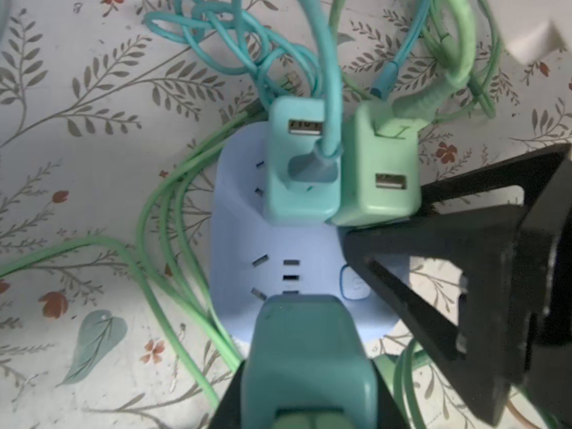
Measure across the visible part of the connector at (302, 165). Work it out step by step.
True size ≈ 4.1 cm
Edge pixels: (302, 97), (302, 224)
Size in pixels = 224 − 97 = 127 px
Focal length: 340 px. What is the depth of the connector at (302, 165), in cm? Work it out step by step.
Depth = focal length × true size / size in pixels = 340 × 4.1 / 127 = 11.0 cm
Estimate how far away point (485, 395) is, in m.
0.110
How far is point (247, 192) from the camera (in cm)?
15.8
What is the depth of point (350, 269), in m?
0.163
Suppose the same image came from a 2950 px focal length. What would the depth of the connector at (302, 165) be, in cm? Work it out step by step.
Depth = focal length × true size / size in pixels = 2950 × 4.1 / 127 = 95.2 cm
